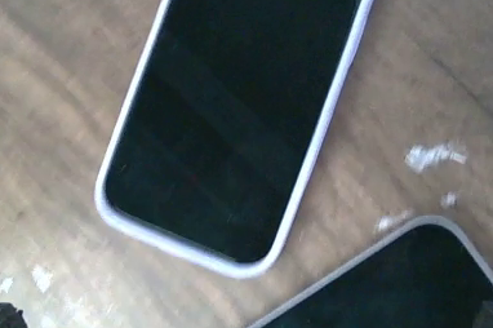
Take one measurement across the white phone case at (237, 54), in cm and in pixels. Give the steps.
Real span ≈ 7.6 cm
Endpoints: (153, 24), (338, 92)
Span in the image = sqrt((338 - 153)^2 + (92 - 24)^2) = 197 px
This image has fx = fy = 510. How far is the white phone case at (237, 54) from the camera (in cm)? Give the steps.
Depth = focal length * real span / span in the image = 510 * 7.6 / 197 = 19.7 cm
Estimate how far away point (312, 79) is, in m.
0.181
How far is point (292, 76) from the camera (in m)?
0.183
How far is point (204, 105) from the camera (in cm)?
18.9
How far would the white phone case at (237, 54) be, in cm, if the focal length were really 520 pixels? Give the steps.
Depth = focal length * real span / span in the image = 520 * 7.6 / 197 = 20.1 cm
